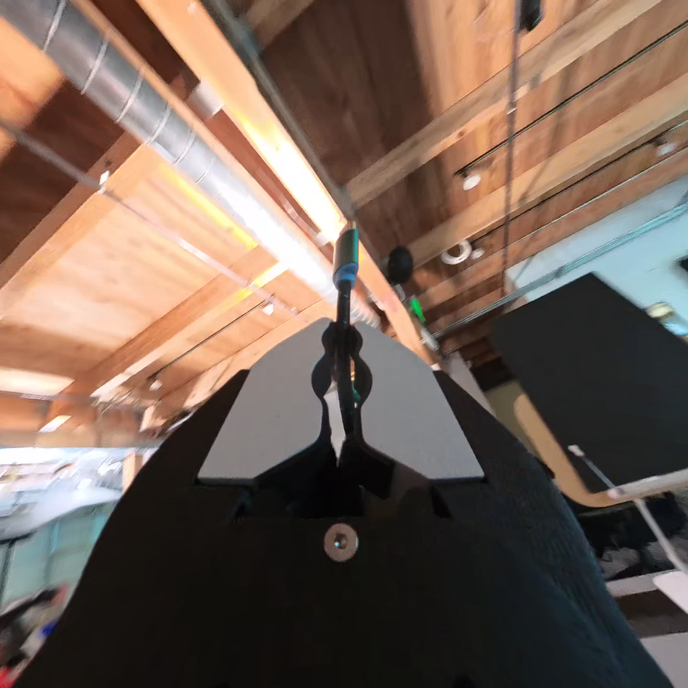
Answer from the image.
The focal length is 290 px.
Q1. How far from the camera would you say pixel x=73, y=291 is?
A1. about 2.742 meters

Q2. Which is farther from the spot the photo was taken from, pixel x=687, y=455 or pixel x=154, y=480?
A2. pixel x=687, y=455

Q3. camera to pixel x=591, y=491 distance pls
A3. about 0.517 meters

